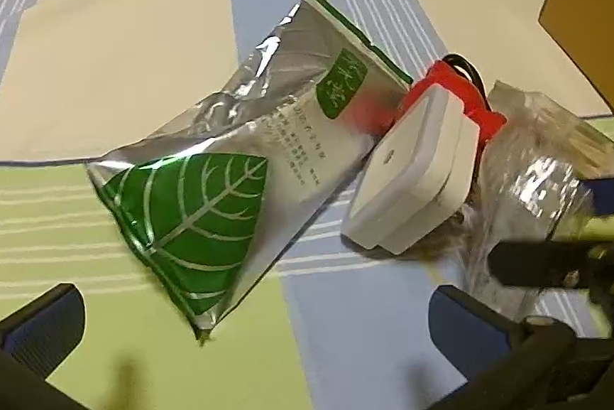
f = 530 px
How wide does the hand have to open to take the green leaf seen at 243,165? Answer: About 0.059 meters.
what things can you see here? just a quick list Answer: shiny packet, white plastic object, red item, clear plastic wrap, patterned cloth, gripper parts
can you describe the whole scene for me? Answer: a few items are lying close together on a cloth with stripes and blocks of colour, including a silvery packet with a leaf design, a rounded white plastic object, something red and some crinkly clear plastic. dark gripper parts show along the bottom and right side of the view.
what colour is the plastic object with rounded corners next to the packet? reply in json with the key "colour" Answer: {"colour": "white"}
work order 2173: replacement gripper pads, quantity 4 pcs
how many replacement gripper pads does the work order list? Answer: the work order lists 4 pcs.
